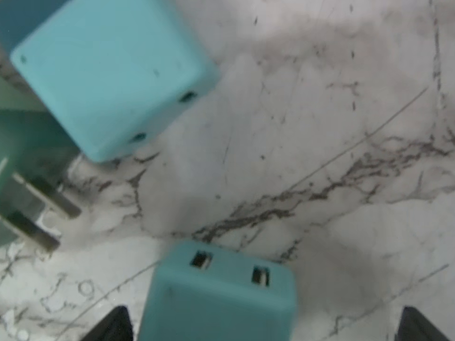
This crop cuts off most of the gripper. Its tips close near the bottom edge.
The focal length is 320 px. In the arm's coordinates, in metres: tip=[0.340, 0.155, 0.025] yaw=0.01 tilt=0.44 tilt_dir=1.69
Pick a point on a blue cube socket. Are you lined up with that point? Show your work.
Blue cube socket: at (91, 31)
Where the gripper would land: (264, 326)
Gap right in the picture ≈ -0.041 m
Gap up in the picture ≈ 0.076 m
Picture right, in the arm's axes = (cos(yaw), sin(yaw)) = (cos(0.01), sin(0.01)) = (1.000, 0.010)
Picture up, in the arm's axes = (-sin(yaw), cos(yaw)) = (-0.010, 1.000)
Move = gap right · picture right + gap up · picture up = -0.041 · (1.000, 0.010) + 0.076 · (-0.010, 1.000) = (-0.042, 0.076) m
Target = tip + move = (0.340, 0.155) + (-0.042, 0.076) = (0.298, 0.231) m
Length of the move = √((-0.042)² + 0.076²) = 0.087 m
Lined up (within 0.02 m)? 0.087 ≥ 0.02, so no
